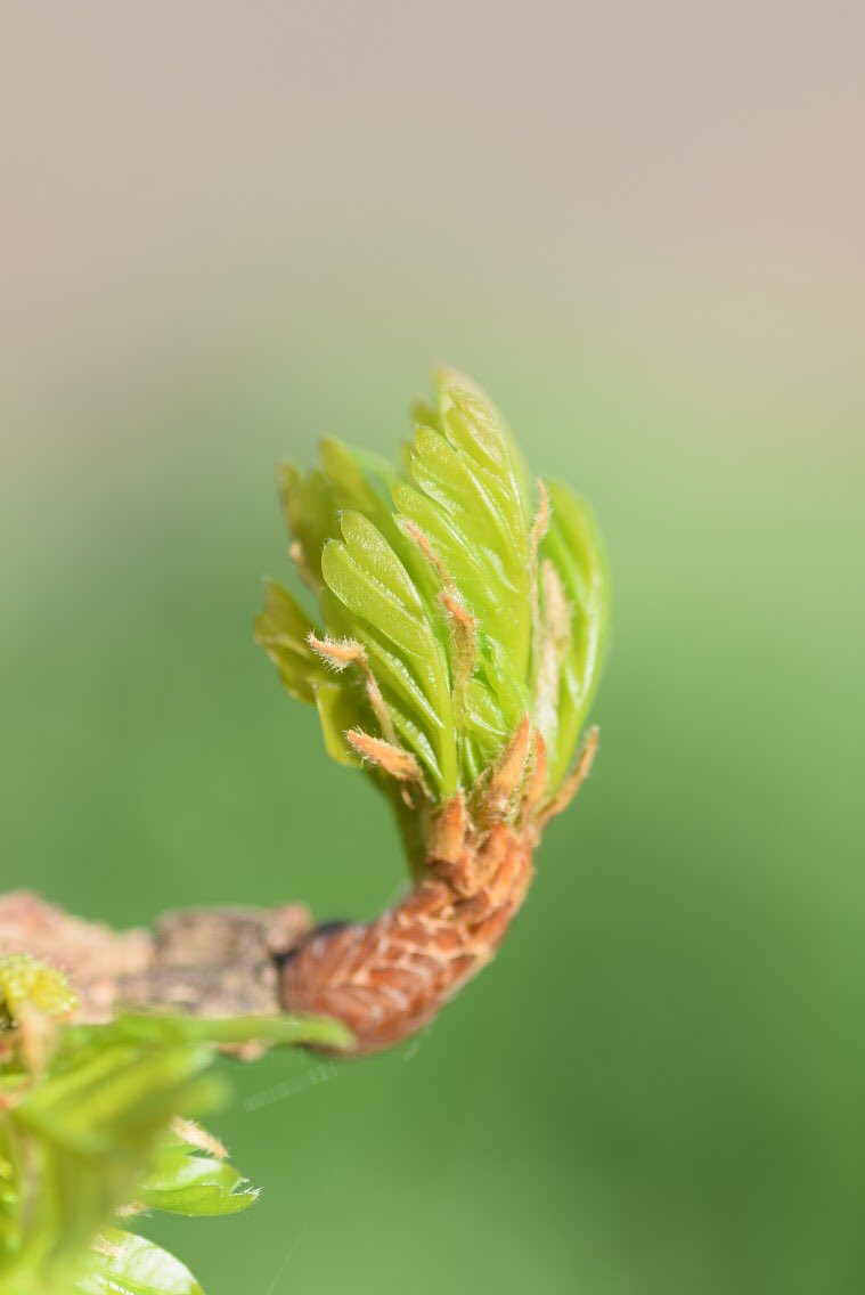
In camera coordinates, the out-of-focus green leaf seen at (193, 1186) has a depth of 5 centimeters.
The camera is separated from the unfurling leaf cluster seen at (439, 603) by 5 centimeters.
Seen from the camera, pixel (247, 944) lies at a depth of 6 centimeters.
